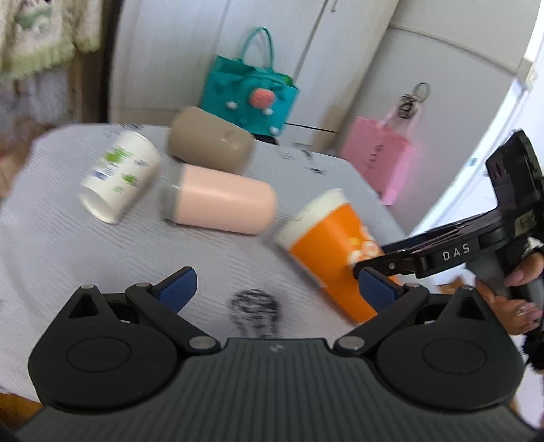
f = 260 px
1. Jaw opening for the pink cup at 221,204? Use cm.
6
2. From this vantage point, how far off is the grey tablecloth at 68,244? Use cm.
18
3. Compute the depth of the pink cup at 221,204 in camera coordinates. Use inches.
9
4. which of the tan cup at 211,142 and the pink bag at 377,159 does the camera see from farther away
pink bag
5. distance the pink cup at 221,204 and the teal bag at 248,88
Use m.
0.58
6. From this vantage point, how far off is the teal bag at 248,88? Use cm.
69
